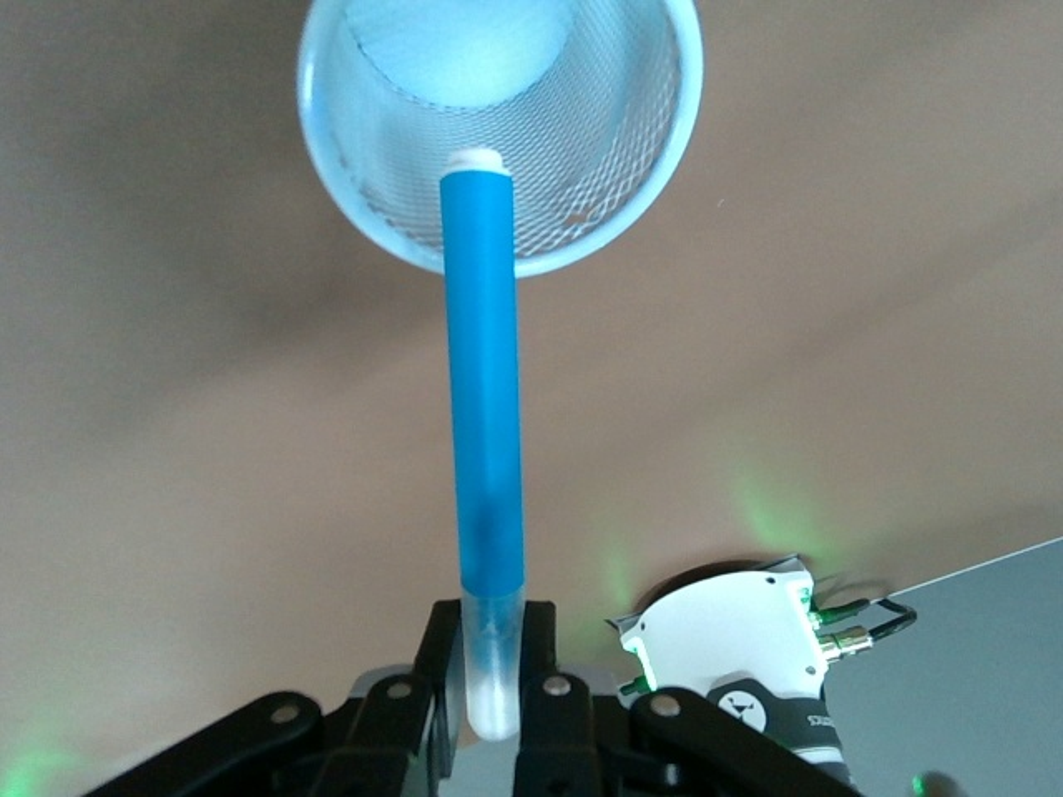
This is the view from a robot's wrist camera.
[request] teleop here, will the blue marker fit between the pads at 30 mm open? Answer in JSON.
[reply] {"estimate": true}
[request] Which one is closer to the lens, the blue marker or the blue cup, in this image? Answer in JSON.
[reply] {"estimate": "blue marker"}
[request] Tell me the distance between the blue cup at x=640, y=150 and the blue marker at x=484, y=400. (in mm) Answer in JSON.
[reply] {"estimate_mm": 84}
